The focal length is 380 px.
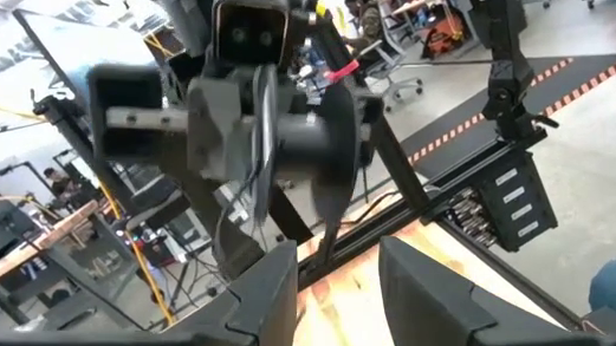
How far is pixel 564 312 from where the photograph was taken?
429 millimetres

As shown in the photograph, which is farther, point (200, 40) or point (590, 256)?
point (590, 256)

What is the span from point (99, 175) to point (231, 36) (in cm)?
104.5

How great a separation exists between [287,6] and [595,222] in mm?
1741

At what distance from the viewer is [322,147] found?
0.548ft

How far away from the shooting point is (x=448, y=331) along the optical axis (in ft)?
0.222

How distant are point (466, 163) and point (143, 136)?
71.6 cm

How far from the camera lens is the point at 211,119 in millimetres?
223

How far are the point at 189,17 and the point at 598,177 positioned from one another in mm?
2002

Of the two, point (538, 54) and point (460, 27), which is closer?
point (538, 54)

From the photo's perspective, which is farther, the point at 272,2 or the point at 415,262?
the point at 272,2

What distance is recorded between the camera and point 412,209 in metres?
0.770

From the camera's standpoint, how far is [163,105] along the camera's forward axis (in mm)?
243

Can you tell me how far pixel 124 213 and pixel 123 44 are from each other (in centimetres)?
62.6

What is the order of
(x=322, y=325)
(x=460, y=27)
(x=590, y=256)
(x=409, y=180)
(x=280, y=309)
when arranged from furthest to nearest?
(x=460, y=27) → (x=590, y=256) → (x=409, y=180) → (x=322, y=325) → (x=280, y=309)

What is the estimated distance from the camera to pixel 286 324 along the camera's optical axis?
86mm

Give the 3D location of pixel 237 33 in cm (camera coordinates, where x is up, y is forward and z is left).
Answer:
(8.7, 24.2, 4.4)

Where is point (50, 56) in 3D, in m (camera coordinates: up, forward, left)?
(0.280, 0.922, 0.617)

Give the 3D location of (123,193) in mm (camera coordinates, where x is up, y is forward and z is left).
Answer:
(-60, 1134, 547)

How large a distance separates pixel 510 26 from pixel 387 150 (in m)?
0.295

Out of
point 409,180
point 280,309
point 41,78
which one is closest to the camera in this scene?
point 280,309

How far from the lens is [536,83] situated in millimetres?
2870

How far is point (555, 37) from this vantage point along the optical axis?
3.449m
